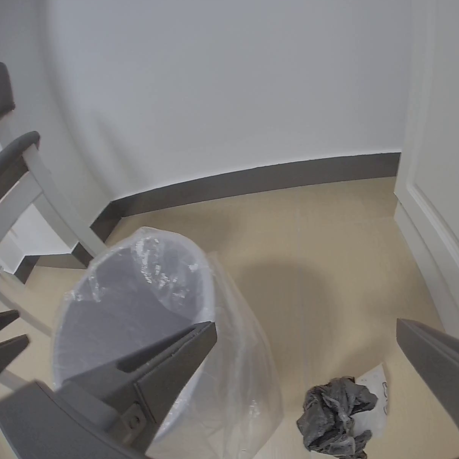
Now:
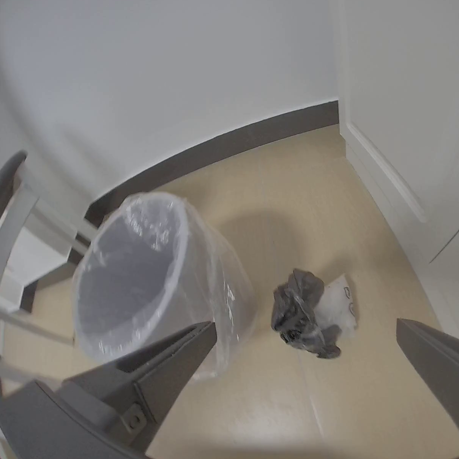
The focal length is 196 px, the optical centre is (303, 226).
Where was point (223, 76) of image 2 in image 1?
[278, 105]
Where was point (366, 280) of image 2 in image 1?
[404, 371]
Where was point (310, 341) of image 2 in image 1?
[340, 450]
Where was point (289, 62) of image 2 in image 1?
[350, 104]
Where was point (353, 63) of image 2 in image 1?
[438, 121]
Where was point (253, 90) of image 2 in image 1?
[306, 127]
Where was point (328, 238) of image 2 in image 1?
[368, 313]
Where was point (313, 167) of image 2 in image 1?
[358, 223]
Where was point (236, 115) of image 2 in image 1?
[283, 149]
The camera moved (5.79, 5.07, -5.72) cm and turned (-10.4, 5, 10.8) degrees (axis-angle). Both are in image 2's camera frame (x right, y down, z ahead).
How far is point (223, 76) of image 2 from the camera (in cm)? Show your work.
In image 1: (278, 105)
Lens distortion: too large to triangulate
Depth by eye: about 46.1 cm
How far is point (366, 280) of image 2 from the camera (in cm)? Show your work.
In image 1: (404, 371)
Lens distortion: too large to triangulate
Depth by eye: about 37.0 cm
